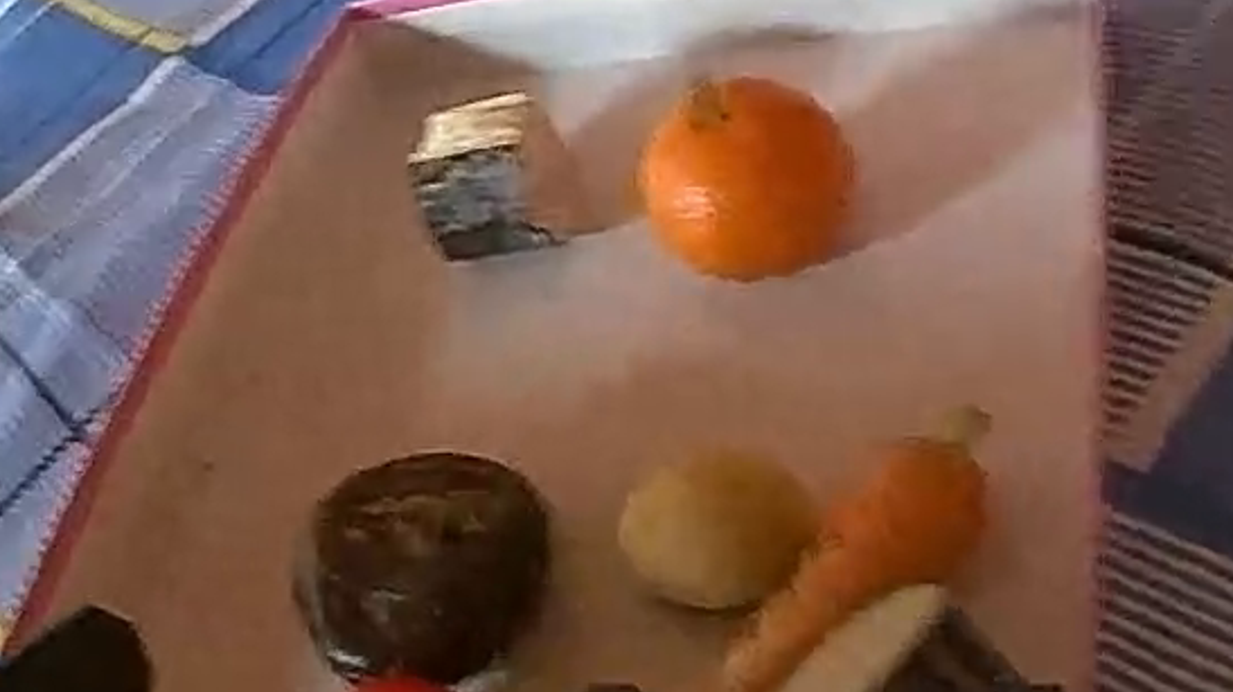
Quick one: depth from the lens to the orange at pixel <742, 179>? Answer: About 24.7 centimetres.
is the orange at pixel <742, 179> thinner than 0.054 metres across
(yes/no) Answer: Yes.
